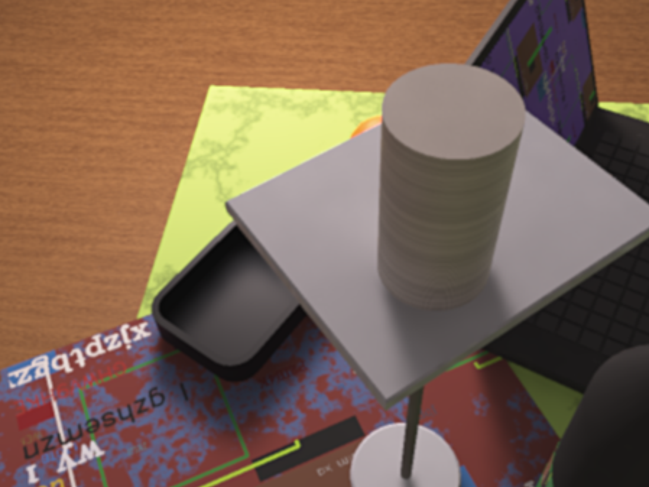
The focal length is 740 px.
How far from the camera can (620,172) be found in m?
0.74

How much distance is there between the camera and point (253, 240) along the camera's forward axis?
31.9cm

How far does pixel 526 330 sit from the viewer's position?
24.99 inches

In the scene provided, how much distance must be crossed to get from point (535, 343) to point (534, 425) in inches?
2.78

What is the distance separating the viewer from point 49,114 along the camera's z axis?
6.082ft

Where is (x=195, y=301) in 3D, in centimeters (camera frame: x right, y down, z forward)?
(-11.8, 5.3, 67.7)

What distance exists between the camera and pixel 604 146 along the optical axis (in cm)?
76.6

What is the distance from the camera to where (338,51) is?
196.7 centimetres

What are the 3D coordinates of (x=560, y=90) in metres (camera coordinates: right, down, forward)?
(0.225, -0.146, 0.706)

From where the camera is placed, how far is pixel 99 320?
1.47m

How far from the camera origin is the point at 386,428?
588 millimetres

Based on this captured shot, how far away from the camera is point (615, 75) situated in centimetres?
186.2

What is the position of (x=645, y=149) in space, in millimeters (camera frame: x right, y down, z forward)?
(329, -97, 761)

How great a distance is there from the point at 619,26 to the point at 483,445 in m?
1.72
